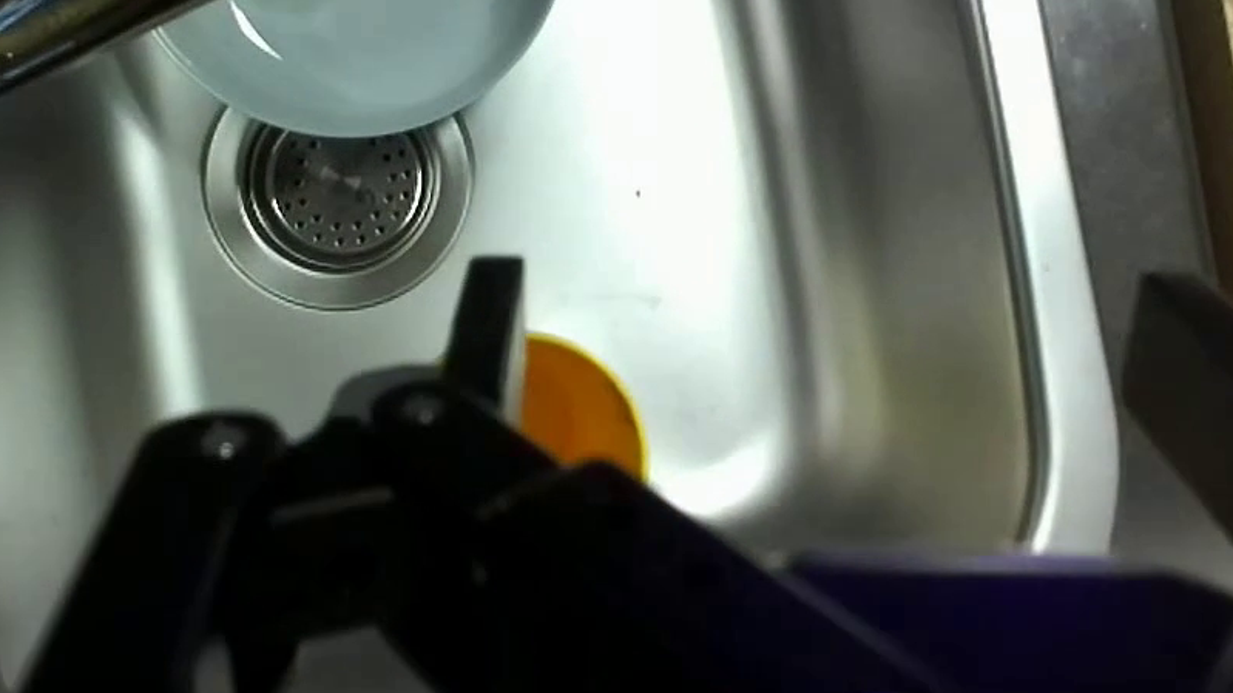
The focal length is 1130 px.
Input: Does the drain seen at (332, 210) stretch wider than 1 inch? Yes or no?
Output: yes
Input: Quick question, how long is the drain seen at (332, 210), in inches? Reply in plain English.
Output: The longest side of the drain seen at (332, 210) is approximately 4.5 inches.
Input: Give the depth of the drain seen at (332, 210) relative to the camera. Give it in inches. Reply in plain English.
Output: The drain seen at (332, 210) lies at roughly 20.1 inches from the camera.
